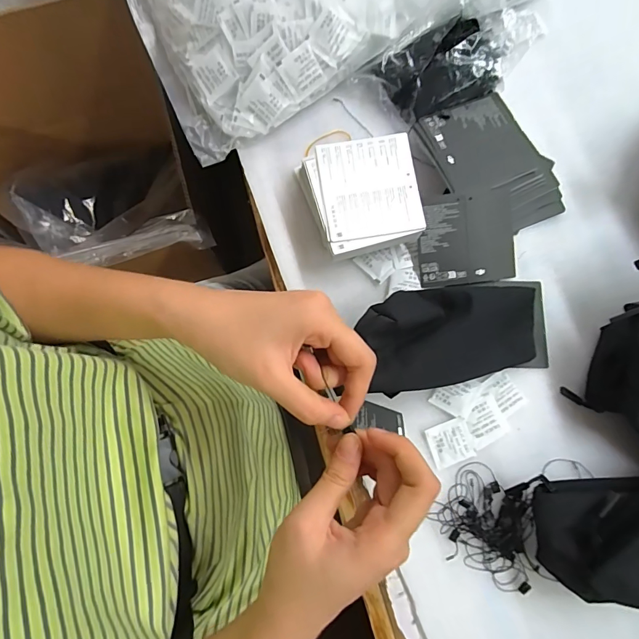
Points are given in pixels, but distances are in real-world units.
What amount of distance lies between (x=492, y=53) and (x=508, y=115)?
0.063 m

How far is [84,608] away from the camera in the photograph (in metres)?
0.215

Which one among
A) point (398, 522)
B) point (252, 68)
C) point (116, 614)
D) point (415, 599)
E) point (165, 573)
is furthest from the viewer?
point (252, 68)

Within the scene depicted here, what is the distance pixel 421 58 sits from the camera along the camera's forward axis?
425 mm

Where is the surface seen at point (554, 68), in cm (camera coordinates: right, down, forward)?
(27.9, -29.7, 47.0)

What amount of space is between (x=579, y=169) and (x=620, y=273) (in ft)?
0.411

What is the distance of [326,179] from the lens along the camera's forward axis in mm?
393

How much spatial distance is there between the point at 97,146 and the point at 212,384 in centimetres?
92.9

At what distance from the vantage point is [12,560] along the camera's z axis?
0.189 m

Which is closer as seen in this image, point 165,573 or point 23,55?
point 165,573

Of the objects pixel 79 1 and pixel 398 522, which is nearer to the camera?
pixel 398 522

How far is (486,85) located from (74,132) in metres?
0.955

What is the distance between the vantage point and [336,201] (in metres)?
0.384

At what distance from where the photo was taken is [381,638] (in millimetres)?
350

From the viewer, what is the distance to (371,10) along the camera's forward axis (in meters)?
0.405

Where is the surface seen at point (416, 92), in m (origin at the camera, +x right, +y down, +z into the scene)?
(0.104, -0.243, 0.427)

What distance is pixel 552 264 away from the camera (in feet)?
1.375

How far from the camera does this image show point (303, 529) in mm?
214

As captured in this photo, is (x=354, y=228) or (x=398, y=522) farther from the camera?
(x=354, y=228)

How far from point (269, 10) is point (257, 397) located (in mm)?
384

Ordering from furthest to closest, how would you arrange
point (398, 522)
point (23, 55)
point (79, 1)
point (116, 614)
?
point (23, 55), point (79, 1), point (116, 614), point (398, 522)

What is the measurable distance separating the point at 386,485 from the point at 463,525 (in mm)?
187

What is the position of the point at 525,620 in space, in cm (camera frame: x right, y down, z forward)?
(18.2, 26.6, 34.2)
